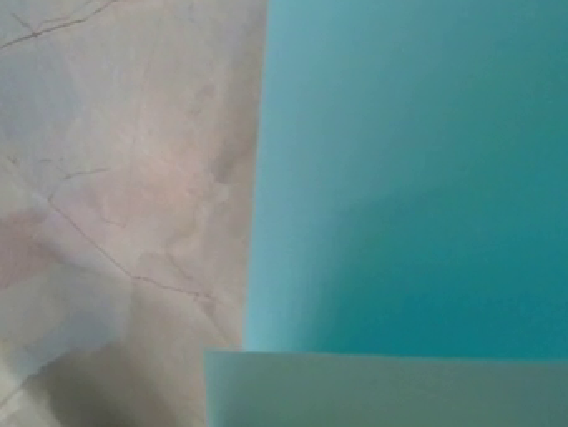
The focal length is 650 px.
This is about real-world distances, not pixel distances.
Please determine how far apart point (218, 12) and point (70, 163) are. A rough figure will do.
around 6 centimetres
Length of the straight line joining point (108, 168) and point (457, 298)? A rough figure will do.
around 7 centimetres
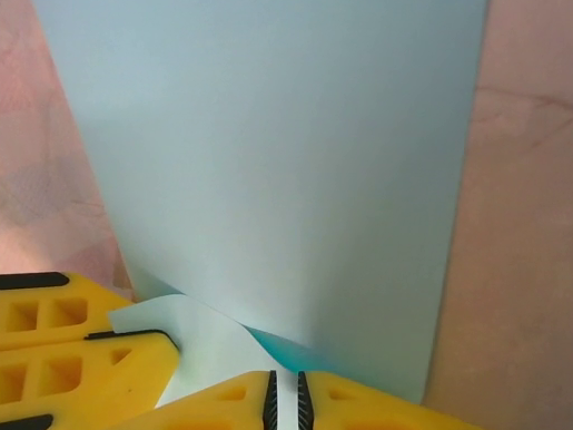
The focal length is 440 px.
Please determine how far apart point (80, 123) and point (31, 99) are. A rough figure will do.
around 3 centimetres
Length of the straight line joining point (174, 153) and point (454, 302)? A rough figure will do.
around 7 centimetres
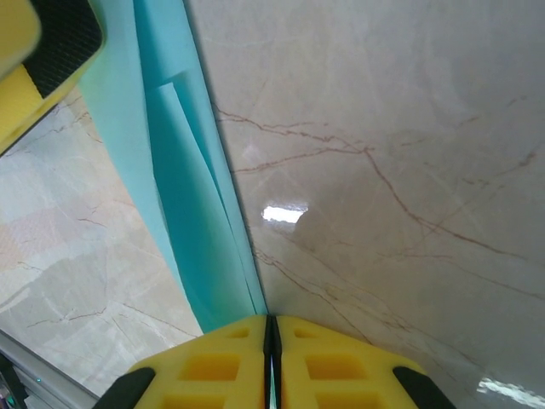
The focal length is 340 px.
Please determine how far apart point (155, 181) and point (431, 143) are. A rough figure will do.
around 7 centimetres
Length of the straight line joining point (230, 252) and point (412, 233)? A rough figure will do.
around 5 centimetres
